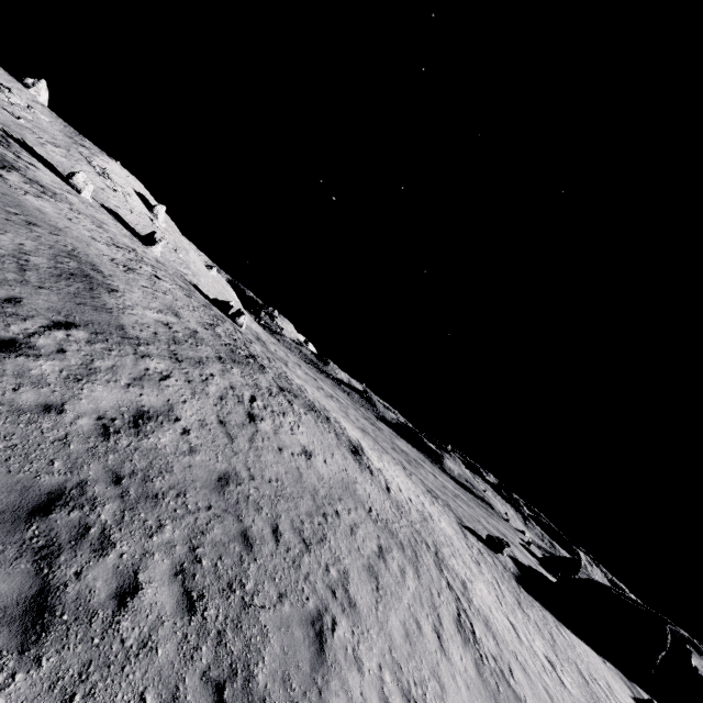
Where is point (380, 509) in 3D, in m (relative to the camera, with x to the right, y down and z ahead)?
(1.40, 7.56, 16.86)

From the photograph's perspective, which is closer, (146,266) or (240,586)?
(240,586)

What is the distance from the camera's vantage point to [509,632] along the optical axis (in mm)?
17422

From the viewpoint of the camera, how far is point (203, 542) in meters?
7.24

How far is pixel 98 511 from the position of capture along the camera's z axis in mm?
6207

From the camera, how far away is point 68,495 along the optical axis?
6070 mm

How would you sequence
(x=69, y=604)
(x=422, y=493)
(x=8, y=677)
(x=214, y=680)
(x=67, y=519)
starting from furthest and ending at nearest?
(x=422, y=493) → (x=67, y=519) → (x=214, y=680) → (x=69, y=604) → (x=8, y=677)

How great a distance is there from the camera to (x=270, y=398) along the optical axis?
18609 mm

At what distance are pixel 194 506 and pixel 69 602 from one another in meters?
3.06

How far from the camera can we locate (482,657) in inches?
508

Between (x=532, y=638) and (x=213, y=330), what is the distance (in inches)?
1047

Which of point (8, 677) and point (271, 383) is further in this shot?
point (271, 383)

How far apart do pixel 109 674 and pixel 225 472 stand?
532 cm

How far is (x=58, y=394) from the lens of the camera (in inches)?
305

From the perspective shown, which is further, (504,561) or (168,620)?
(504,561)

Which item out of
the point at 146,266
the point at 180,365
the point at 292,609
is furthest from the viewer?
the point at 146,266

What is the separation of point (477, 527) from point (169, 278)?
40840 mm

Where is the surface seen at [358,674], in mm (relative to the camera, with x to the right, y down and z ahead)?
(149, 6759, 7344)

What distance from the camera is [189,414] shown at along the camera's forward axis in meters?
10.8

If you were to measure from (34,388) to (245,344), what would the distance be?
2096cm

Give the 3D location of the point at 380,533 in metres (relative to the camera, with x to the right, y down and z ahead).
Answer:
(1.19, 7.46, 14.42)

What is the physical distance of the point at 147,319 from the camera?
15.0m

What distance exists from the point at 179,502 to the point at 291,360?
69862 mm
